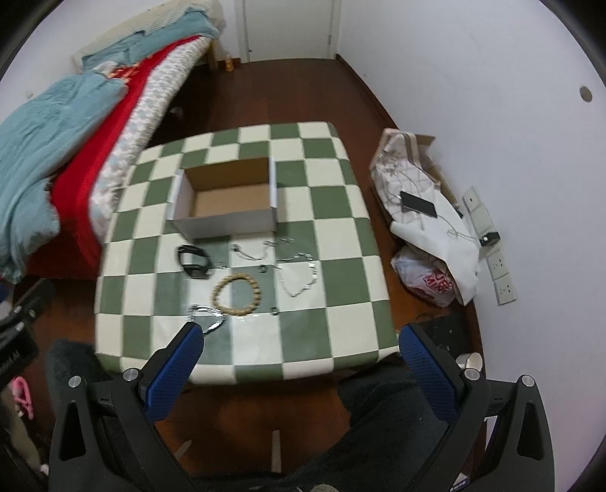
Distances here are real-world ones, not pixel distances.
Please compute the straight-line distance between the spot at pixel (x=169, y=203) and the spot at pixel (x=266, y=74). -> 175.3 cm
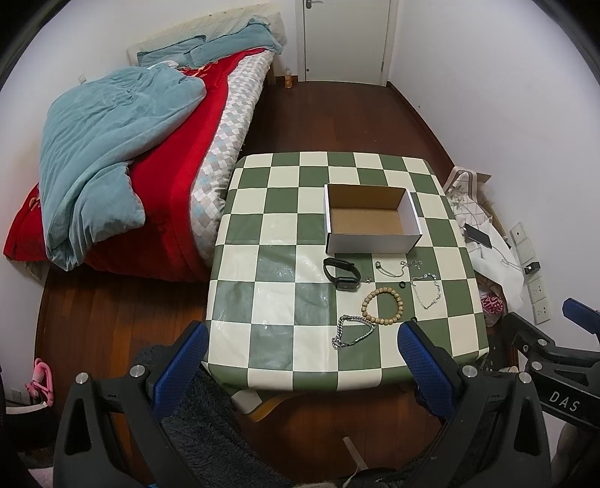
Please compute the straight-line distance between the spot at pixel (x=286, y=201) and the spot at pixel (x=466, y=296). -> 44.6 cm
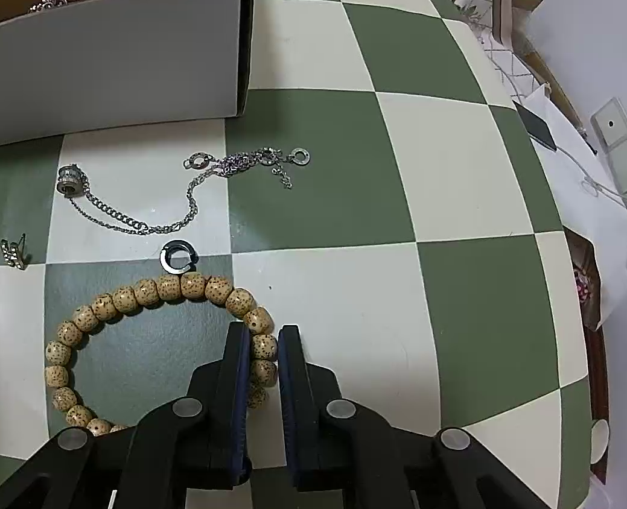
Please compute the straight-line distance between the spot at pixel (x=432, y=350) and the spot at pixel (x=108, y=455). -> 11.8 cm
